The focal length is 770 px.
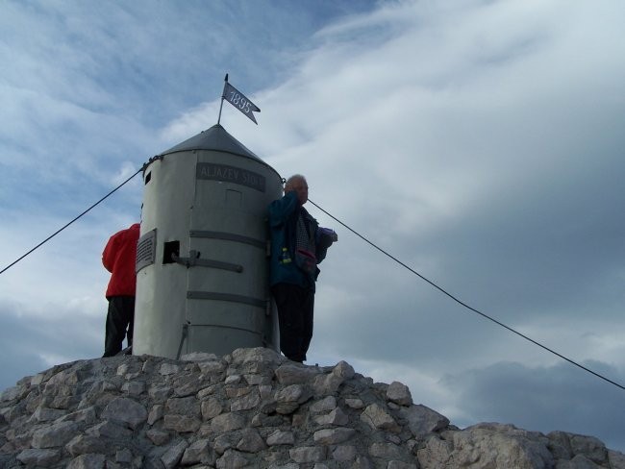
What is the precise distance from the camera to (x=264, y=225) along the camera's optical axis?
8406 mm

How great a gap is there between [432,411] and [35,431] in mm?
3314

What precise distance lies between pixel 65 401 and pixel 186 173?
2752 millimetres

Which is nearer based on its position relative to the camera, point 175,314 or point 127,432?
point 127,432

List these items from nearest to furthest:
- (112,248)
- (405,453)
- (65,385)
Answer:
(405,453) → (65,385) → (112,248)

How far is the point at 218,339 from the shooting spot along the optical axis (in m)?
7.77

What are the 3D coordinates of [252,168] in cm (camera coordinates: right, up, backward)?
(-67, 73, -854)

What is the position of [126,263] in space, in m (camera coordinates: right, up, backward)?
(-2.20, -0.35, -9.07)

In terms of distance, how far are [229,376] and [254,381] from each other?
9.9 inches

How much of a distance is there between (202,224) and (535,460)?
4183 mm

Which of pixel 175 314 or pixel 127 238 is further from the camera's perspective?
pixel 127 238

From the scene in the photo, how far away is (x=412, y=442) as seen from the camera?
6.02 metres

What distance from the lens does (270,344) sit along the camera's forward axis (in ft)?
27.1

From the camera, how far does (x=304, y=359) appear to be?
26.7 ft

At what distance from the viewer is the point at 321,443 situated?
600 centimetres

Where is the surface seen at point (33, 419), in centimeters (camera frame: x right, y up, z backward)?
(-247, -164, -679)

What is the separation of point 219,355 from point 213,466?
1843 millimetres

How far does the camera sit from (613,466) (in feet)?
19.4

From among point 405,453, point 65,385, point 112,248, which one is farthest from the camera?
point 112,248

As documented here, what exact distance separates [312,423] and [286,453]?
363 millimetres

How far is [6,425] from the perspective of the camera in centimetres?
696

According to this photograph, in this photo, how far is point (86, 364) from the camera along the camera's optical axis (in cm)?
735
